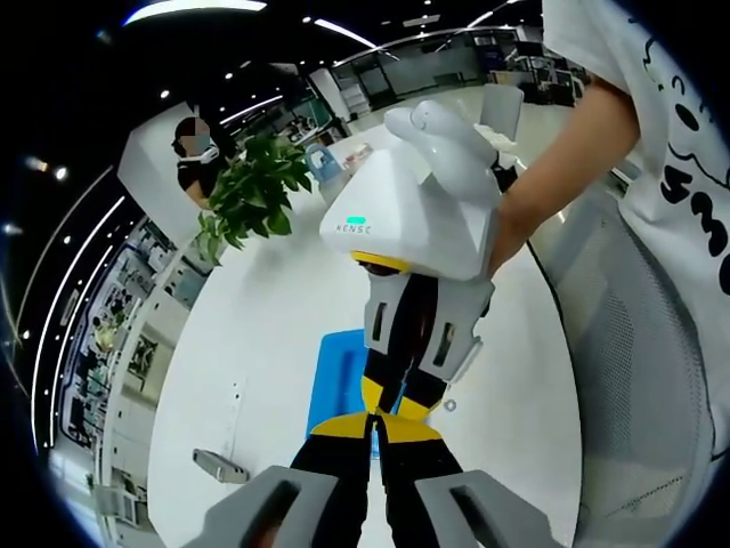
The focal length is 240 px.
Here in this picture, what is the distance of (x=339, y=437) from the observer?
0.254 feet

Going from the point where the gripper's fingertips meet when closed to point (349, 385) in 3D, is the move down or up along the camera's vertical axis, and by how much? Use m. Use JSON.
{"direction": "down", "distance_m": 0.076}

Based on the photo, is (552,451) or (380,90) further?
(380,90)

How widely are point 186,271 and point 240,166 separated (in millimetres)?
3120

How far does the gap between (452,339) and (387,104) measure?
6020 millimetres

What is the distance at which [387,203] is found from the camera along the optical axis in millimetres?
84

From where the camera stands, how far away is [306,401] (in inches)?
13.88

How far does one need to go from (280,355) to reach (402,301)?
364 mm

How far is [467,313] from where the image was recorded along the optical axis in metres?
0.129

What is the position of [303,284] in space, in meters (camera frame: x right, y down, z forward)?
(-0.170, -0.021, 0.532)

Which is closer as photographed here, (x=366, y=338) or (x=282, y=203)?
(x=366, y=338)

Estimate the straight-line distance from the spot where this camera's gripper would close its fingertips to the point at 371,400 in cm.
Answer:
5.5

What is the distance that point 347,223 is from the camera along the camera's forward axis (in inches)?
3.66

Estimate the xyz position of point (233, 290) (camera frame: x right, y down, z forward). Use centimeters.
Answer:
(-47.4, -1.2, 68.7)

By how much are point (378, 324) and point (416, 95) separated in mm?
6269

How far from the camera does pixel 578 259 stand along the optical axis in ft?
0.842

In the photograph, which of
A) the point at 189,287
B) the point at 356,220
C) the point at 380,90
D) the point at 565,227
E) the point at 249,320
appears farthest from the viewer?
the point at 380,90

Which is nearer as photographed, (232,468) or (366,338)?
(366,338)

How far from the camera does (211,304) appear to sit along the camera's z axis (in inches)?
28.08

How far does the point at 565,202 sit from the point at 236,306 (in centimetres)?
74.6

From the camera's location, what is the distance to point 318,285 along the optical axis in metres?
0.508

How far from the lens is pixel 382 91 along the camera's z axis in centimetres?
404.0

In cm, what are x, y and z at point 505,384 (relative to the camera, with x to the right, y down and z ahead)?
(15.7, 11.1, 25.4)

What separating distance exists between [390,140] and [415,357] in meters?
1.096

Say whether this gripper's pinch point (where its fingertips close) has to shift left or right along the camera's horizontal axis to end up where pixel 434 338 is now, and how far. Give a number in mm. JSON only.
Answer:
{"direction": "right", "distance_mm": 30}

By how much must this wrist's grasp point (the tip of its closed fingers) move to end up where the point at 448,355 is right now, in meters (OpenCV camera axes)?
(0.038, -0.022, 0.020)

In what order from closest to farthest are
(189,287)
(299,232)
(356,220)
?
(356,220), (299,232), (189,287)
